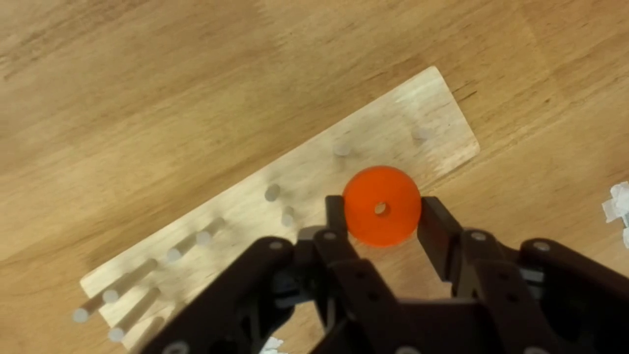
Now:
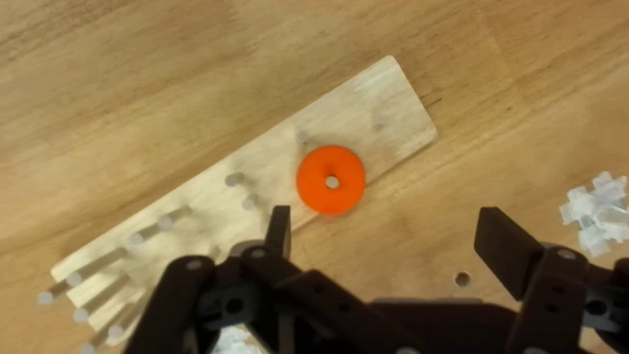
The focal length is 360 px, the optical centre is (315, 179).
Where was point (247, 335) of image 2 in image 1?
[280, 343]
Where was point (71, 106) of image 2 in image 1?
[95, 107]
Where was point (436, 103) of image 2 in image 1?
[470, 96]
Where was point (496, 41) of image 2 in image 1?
[532, 30]
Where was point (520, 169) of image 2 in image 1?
[559, 164]
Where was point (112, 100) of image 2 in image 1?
[137, 99]
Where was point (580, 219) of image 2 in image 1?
[624, 216]
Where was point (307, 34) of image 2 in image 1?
[336, 27]
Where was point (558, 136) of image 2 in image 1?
[598, 129]
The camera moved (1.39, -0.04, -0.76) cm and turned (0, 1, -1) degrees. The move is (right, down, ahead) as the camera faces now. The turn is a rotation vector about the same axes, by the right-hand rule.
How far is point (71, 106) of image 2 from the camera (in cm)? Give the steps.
Same point in image 1: (95, 107)
Lens distortion: small
Without the rotation = (95, 107) rotated by (0, -1, 1) degrees = (88, 102)
Parallax in x = 88 - 71 = 17 px
Pixels from centre = 88 - 315 = -227 px
Depth = (focal length × move right - pixels from centre × move ahead) / parallax = (360 × 1.39 - (-227) × (-0.76)) / 17 = (500.4 - 172.52) / 17 = 327.88 / 17 = 19.3 cm
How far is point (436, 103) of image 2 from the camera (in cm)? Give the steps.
Same point in image 1: (470, 96)
Lens distortion: small
Without the rotation = (470, 96) rotated by (0, -1, 1) degrees = (464, 99)
Parallax in x = 464 - 436 = 28 px
Pixels from centre = 464 - 315 = 149 px
Depth = (focal length × move right - pixels from centre × move ahead) / parallax = (360 × 1.39 - 149 × (-0.76)) / 28 = (500.4 - (-113.24)) / 28 = 613.64 / 28 = 21.9 cm
